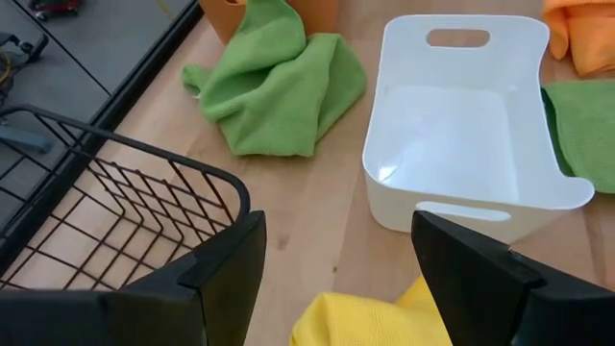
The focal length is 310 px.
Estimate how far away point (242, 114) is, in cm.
30.9
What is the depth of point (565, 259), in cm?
24.0
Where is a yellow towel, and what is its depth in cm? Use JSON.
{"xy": [344, 320], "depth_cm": 20.9}
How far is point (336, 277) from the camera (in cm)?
25.4
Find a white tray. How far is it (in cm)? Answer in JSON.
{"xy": [459, 162], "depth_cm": 29.6}
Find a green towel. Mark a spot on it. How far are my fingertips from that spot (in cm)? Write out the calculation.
Where the fingertips would meet: pixel (338, 231), depth ≈ 11.0 cm
Green towel: pixel (284, 82), depth ≈ 30.4 cm
Ahead = object depth - fingertip depth = 30.4 - 11.0 = 19.4 cm
Right of the fingertips ≈ -3.4 cm
Down from the fingertips ≈ -11.1 cm
Straight-line distance = sqrt(ahead^2 + right^2 + down^2) = sqrt(19.4^2 + (-3.4)^2 + (-11.1)^2) = 22.6 cm
